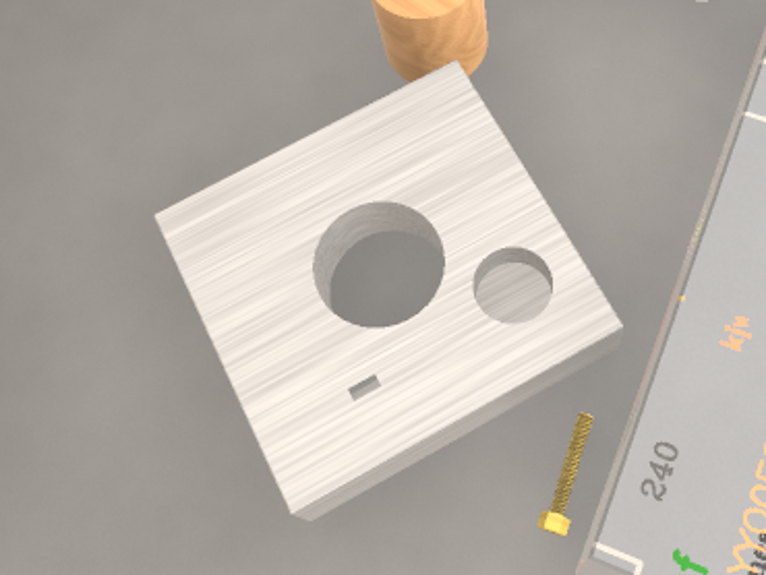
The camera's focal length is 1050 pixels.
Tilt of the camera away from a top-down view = 19°
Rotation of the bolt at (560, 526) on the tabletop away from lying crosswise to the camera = 70°
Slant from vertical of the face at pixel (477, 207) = 90°
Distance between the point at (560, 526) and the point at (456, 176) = 4 inches
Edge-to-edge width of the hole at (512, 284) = 1 inch
